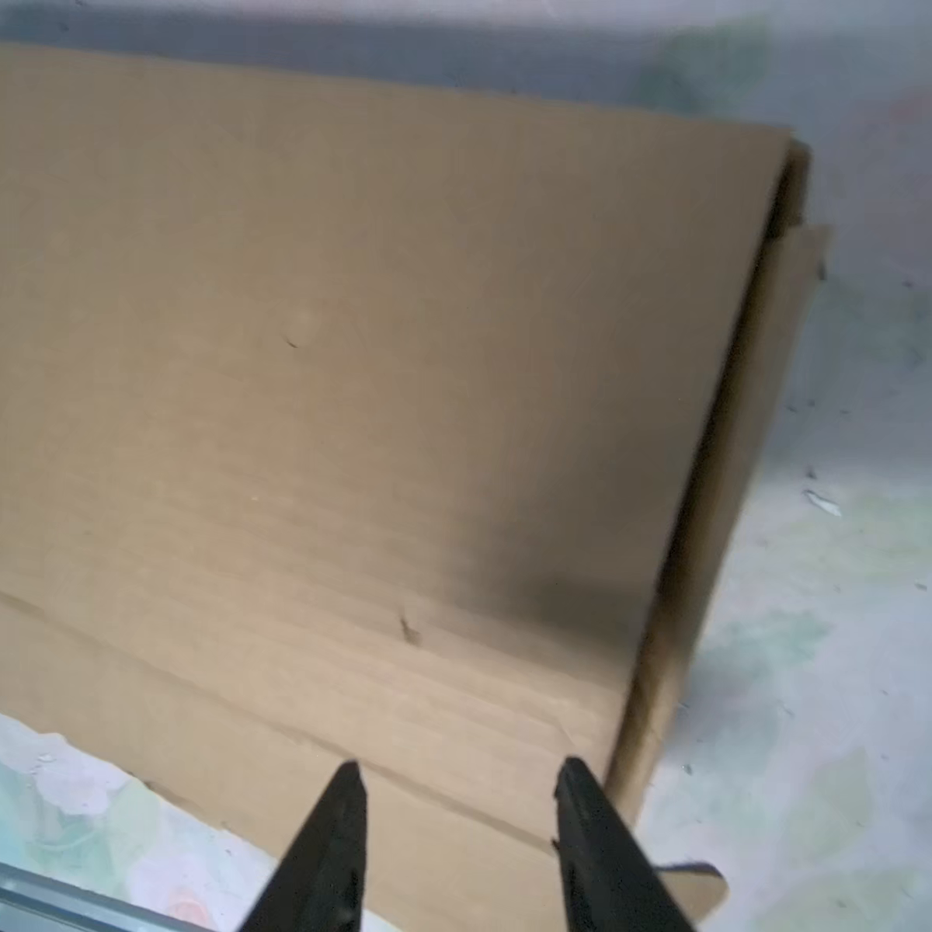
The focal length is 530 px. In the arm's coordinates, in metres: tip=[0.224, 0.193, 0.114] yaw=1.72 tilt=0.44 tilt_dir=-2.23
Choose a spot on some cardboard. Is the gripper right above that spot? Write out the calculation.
Cardboard: at (300, 363)
Spot straight below the gripper: (498, 679)
Gap right in the image ≈ -0.053 m
Gap up in the image ≈ 0.074 m
Image right, in the arm's axes = (cos(yaw), sin(yaw)) = (cos(1.72), sin(1.72)) = (-0.149, 0.989)
Image up, in the arm's axes = (-sin(yaw), cos(yaw)) = (-0.989, -0.149)
Move = gap right × image right + gap up × image up = -0.053 × (-0.149, 0.989) + 0.074 × (-0.989, -0.149) = (-0.065, -0.063) m
Target = tip + move = (0.224, 0.193) + (-0.065, -0.063) = (0.159, 0.130) m
Length of the move = √((-0.065)² + (-0.063)²) = 0.091 m
Lined up (within 0.02 m)? 0.091 ≥ 0.02, so no
